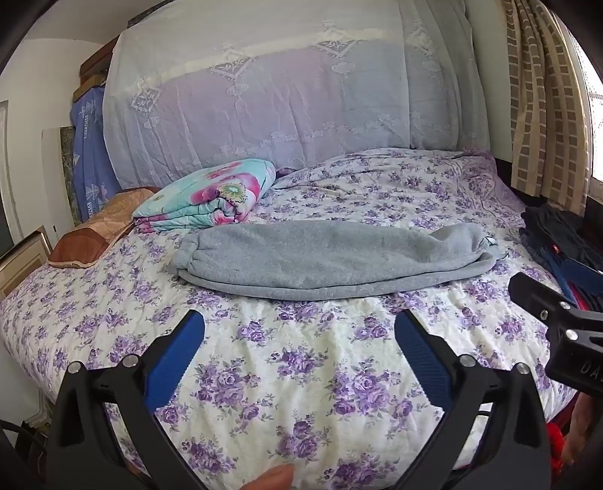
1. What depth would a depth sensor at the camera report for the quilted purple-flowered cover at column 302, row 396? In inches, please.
8.0
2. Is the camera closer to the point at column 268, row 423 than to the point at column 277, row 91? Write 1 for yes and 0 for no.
1
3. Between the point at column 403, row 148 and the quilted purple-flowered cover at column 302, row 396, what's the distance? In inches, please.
36.4
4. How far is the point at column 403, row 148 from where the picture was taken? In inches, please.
32.0
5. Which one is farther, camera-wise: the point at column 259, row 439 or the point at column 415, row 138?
point at column 415, row 138
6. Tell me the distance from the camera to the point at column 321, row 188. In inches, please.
32.0
